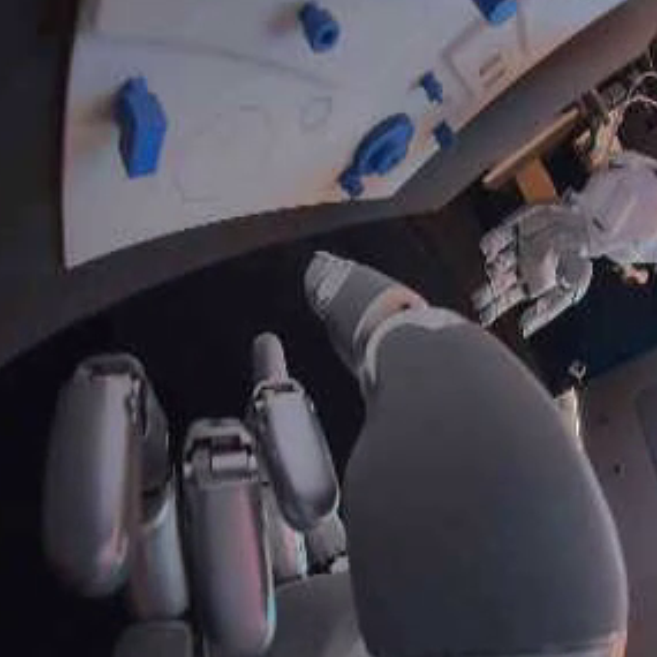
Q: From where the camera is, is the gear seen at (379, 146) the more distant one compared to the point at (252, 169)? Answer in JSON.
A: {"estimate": true}
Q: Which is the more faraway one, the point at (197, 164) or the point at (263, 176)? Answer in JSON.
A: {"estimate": "point at (263, 176)"}
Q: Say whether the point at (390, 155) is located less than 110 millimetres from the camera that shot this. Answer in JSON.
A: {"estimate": false}
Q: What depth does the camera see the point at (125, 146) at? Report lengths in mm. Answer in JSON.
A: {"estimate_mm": 95}
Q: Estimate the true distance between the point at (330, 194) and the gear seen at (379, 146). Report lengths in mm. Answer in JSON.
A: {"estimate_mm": 70}
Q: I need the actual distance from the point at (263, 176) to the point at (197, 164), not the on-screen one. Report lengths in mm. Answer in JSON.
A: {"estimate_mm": 61}
